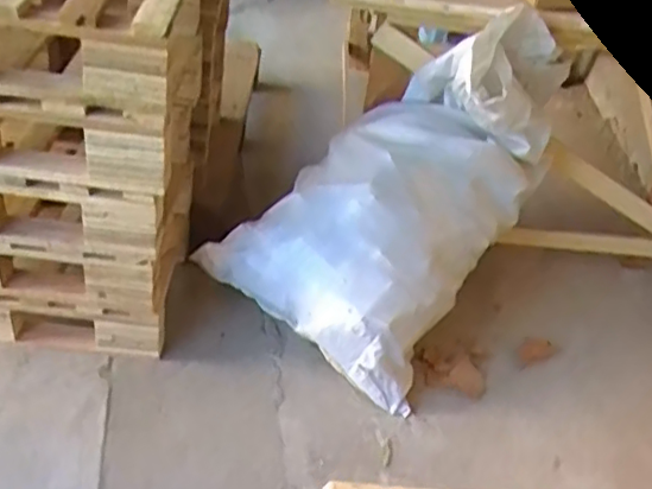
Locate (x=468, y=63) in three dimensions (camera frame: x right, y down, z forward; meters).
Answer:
(0.272, -0.346, 1.359)

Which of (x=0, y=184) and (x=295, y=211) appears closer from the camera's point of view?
(x=0, y=184)

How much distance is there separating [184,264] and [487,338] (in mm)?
723

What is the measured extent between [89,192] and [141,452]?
0.463 m

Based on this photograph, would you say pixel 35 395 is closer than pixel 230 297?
Yes

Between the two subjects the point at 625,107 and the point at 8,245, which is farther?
the point at 625,107

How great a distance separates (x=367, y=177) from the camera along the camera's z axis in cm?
141.8

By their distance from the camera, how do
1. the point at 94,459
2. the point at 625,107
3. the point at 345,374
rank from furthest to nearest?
the point at 625,107 → the point at 345,374 → the point at 94,459

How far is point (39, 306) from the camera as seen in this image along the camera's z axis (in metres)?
1.381

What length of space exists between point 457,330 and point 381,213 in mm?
398

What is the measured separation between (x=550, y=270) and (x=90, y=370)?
1.132m

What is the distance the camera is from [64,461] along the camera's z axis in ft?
4.041

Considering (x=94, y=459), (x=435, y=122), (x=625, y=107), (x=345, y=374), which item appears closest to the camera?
(x=94, y=459)

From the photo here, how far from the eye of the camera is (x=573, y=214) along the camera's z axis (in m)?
1.816

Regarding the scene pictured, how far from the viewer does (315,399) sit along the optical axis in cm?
137.3

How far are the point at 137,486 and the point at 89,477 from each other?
0.082m

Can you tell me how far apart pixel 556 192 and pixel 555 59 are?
0.444 metres

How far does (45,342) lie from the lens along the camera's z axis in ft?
4.648

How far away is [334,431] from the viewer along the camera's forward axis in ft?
4.337

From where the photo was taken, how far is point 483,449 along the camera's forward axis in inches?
52.68

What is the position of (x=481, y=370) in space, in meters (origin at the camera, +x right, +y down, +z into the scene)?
(0.327, 0.266, 1.498)

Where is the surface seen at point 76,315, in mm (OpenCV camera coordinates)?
(-489, 139, 1398)

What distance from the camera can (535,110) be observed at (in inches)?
57.43
